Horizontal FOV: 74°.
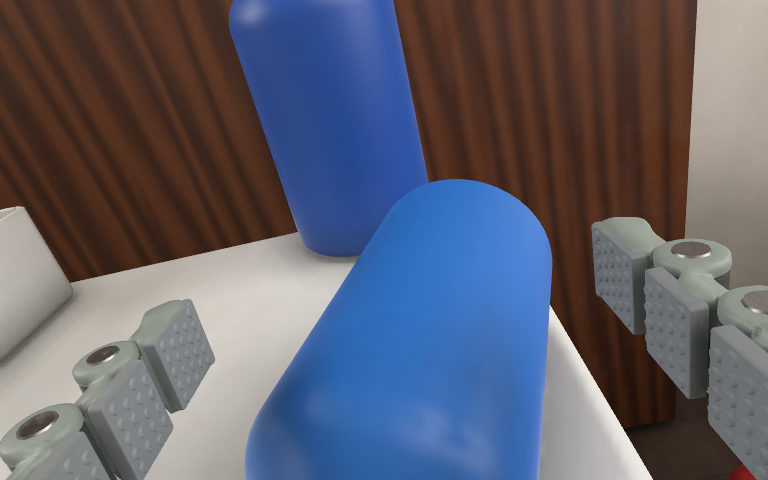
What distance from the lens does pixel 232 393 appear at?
291 mm

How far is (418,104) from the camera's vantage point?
0.82m

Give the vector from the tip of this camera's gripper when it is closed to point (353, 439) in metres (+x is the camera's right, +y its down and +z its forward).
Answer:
(-0.010, 0.035, -0.018)

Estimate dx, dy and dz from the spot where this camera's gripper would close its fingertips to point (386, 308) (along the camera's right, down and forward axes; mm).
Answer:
(-1, 7, 18)

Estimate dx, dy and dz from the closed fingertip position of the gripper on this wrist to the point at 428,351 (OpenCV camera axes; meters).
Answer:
(0.011, 0.017, 0.001)

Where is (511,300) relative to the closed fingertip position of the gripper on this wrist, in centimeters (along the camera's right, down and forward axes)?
(4.5, 0.6, 3.7)

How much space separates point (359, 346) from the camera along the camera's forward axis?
15.3cm

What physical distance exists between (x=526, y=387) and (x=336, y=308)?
70mm

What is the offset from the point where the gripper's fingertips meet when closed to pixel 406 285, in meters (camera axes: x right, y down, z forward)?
(0.006, 0.000, 0.028)

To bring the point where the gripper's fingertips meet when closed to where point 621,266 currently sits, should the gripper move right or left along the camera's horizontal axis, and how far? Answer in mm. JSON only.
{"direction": "right", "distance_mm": 56}

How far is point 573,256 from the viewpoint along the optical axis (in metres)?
0.96

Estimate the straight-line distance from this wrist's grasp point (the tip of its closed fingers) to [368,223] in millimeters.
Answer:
236

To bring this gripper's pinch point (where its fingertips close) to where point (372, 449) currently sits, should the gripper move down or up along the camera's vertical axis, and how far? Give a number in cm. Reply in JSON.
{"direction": "down", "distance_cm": 3.7}

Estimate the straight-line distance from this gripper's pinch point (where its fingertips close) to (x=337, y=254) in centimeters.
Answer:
25.3

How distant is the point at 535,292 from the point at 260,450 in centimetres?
12.0

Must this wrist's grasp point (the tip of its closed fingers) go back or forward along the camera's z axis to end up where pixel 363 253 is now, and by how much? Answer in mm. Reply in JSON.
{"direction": "forward", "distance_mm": 78}

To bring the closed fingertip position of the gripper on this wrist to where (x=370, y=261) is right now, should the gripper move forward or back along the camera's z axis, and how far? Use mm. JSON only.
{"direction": "forward", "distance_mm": 56}

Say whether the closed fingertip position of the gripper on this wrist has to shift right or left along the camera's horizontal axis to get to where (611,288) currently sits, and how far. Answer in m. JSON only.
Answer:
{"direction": "right", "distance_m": 0.057}

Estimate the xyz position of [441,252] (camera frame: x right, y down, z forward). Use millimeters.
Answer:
(22, 5, 194)

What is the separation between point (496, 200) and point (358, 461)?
145mm
